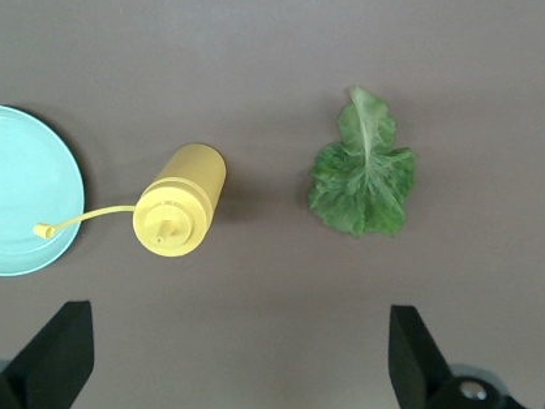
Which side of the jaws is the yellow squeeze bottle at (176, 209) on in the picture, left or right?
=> left
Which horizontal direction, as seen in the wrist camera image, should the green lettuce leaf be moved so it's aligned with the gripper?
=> left
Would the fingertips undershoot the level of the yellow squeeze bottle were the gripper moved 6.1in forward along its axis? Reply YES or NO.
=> YES
